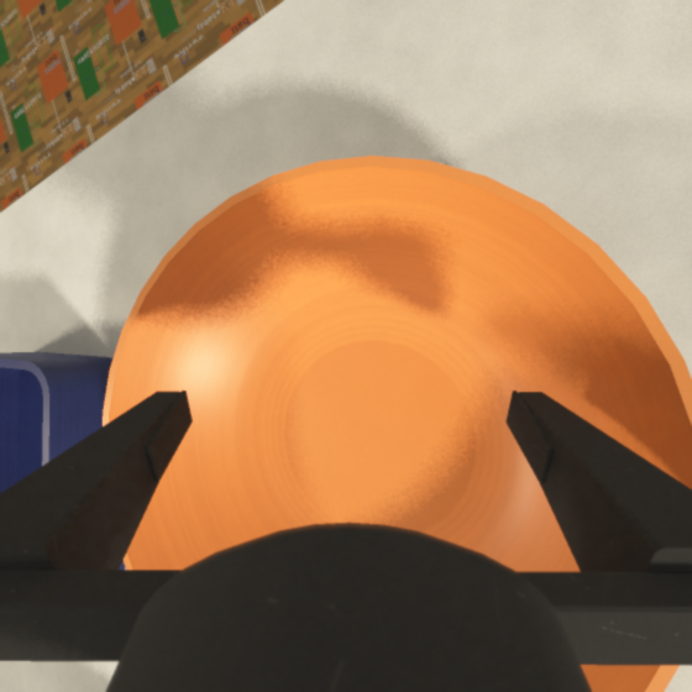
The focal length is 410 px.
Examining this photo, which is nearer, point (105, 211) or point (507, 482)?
point (507, 482)

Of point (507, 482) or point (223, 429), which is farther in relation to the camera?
point (223, 429)

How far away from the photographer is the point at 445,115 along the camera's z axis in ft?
0.513

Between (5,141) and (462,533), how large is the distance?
1.573 metres

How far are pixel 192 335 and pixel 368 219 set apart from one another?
3.27 inches

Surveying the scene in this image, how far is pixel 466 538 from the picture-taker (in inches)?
5.95

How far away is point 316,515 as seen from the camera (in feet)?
0.567

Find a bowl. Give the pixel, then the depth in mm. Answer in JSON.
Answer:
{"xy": [389, 366], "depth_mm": 161}

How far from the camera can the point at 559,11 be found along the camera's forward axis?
0.469ft

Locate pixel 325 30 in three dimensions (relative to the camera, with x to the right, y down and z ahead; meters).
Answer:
(-0.009, -0.133, 0.173)

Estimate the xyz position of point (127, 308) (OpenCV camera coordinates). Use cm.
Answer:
(-11.3, -2.0, 21.2)

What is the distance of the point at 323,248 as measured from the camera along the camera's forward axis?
0.490 ft

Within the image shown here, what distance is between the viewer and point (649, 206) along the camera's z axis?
0.442ft

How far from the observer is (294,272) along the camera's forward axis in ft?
0.517

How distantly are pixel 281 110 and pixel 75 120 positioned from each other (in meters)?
1.218

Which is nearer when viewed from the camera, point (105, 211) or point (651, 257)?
point (651, 257)

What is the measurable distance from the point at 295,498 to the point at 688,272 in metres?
0.165

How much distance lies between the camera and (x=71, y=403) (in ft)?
0.602
